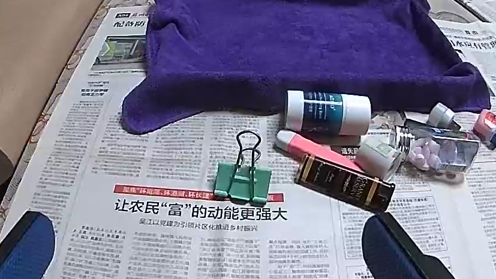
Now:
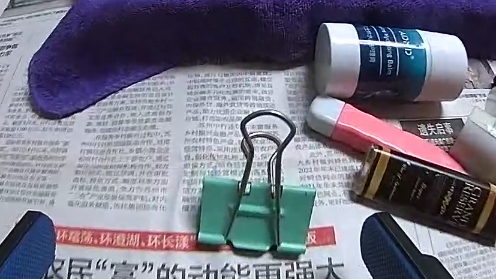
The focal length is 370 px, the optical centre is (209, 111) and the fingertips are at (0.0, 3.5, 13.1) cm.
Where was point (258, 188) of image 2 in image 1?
[244, 168]
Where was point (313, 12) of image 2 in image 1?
[283, 85]
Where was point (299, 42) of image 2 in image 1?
[275, 100]
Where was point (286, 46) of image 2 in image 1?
[268, 102]
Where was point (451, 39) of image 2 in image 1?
[363, 100]
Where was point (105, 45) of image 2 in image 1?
[167, 97]
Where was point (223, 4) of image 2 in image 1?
[234, 79]
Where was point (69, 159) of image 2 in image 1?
[147, 155]
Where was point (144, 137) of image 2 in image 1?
[188, 146]
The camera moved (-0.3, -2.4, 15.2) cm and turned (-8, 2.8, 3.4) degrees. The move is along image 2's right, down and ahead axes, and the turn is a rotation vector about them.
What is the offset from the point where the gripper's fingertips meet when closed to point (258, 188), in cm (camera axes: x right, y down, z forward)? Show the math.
Same point in image 1: (244, 168)
Lens distortion: small
Without the rotation = (244, 168) rotated by (8, -2.8, -3.4) degrees = (227, 114)
Disparity in y = 114 − 188 = -74 px
Pixels from centre = 114 − 111 = 3 px
Depth = (focal length × move down − pixels from centre × move ahead) / disparity = (370 × (-2.4) − 3 × 15.2) / (-74) = (-888 − 45.6) / (-74) = -933.6 / (-74) = 12.6 cm
Right of the camera = (x − centre x) × depth / focal length = (258 − 209) × 12.6 / 370 = 1.7 cm
Down from the camera = (y − centre y) × depth / focal length = (188 − 111) × 12.6 / 370 = 2.6 cm
Offset = (right, down, depth) − fingertips = (1.7, 2.6, 12.6) − (0.0, 3.5, 13.1) = (1.7, -0.9, -0.5) cm
Between the fingers? yes
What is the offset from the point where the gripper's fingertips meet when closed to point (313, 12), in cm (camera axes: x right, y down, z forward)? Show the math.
Same point in image 1: (283, 85)
Lens distortion: small
Without the rotation = (283, 85) rotated by (8, -2.8, -3.4) degrees = (262, 29)
Disparity in x = 262 − 313 = -51 px
Pixels from centre = 262 − 209 = 53 px
Depth = (focal length × move right − pixels from centre × move ahead) / disparity = (370 × (-0.3) − 53 × 15.2) / (-51) = (-111 − 805.6) / (-51) = -916.6 / (-51) = 18.0 cm
Right of the camera ≈ 5.4 cm
Down from the camera ≈ -5.1 cm
Offset = (right, down, depth) − fingertips = (5.4, -5.1, 18.0) − (0.0, 3.5, 13.1) = (5.4, -8.6, 4.9) cm
Between the fingers? no
